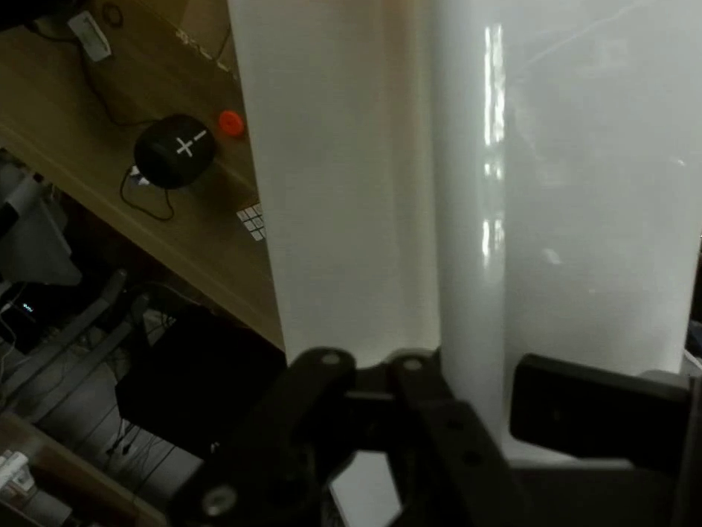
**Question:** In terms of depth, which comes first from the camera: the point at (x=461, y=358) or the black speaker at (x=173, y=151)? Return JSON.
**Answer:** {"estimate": "point at (x=461, y=358)"}

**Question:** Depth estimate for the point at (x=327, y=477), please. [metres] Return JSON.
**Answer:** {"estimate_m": 0.120}

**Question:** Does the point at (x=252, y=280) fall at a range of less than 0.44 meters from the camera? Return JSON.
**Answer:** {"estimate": false}

